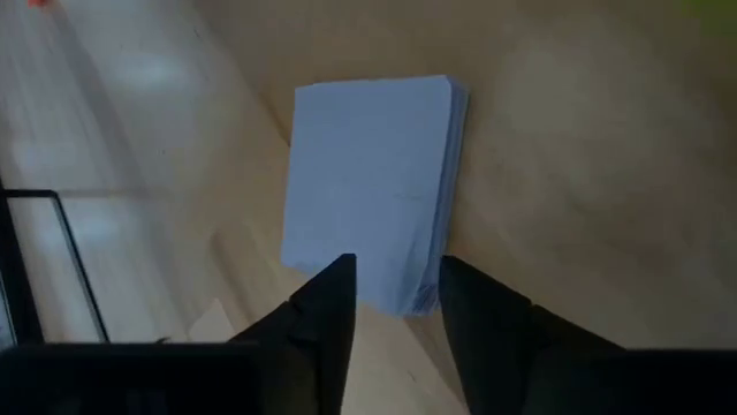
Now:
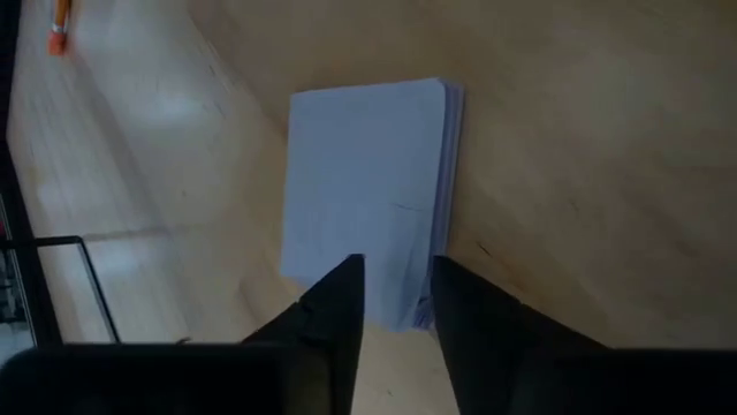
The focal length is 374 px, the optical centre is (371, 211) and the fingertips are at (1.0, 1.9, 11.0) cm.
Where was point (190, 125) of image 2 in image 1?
[174, 90]
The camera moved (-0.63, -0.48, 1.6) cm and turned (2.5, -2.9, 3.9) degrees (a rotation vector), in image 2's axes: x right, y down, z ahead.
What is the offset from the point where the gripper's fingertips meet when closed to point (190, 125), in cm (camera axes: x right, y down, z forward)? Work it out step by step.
Same point in image 1: (174, 90)
Lens distortion: small
Without the rotation = (174, 90) rotated by (-2.5, 2.9, -3.9) degrees = (193, 123)
Shift in x = 193 - 190 = 3 px, too small to triangulate
Estimated depth ≈ 21.3 cm
Right of the camera = (x - centre x) × depth / focal length = (190 - 371) × 21.3 / 374 = -10.3 cm
Down from the camera = (y - centre y) × depth / focal length = (125 - 211) × 21.3 / 374 = -4.9 cm
From the fingertips = (right, down, depth) - fingertips = (-10.3, -4.9, 21.3) - (1.0, 1.9, 11.0) = (-11.3, -6.8, 10.3) cm
If I closed now, would that point be between the fingertips? no
